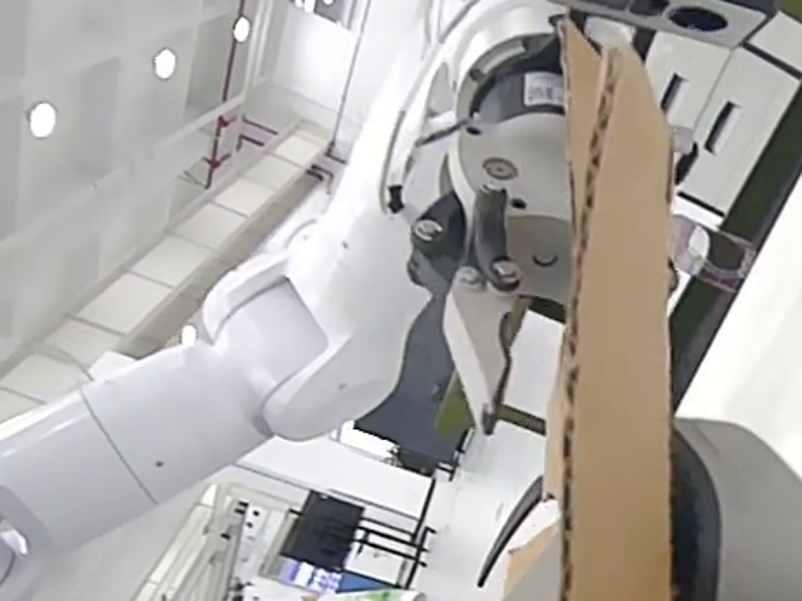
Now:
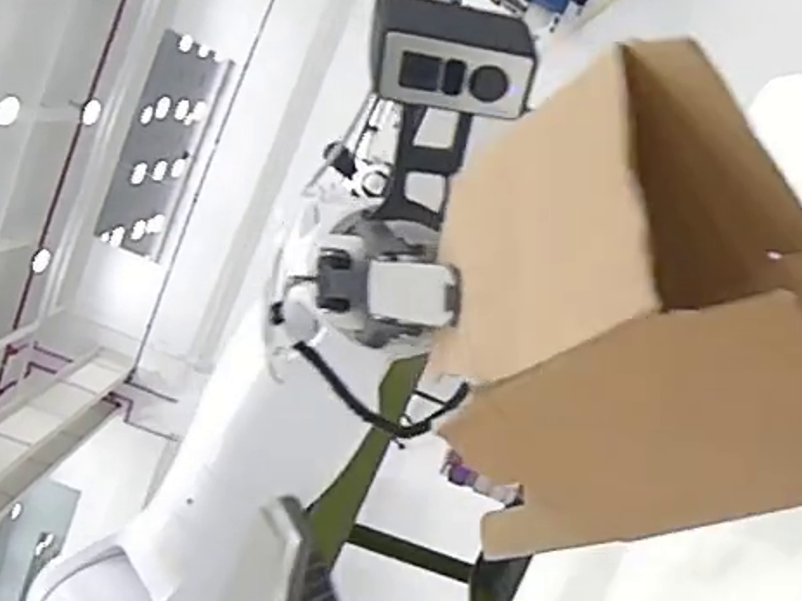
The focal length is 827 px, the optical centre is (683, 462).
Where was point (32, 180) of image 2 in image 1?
out of view
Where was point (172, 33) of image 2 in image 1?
out of view
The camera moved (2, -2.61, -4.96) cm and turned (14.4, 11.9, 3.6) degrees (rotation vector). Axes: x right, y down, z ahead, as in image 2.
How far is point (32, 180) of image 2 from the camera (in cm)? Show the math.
In image 1: out of view, so can't triangulate
Depth ≈ 539.1 cm
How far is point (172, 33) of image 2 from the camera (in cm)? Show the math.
In image 1: out of view, so can't triangulate
Depth ≈ 517.5 cm
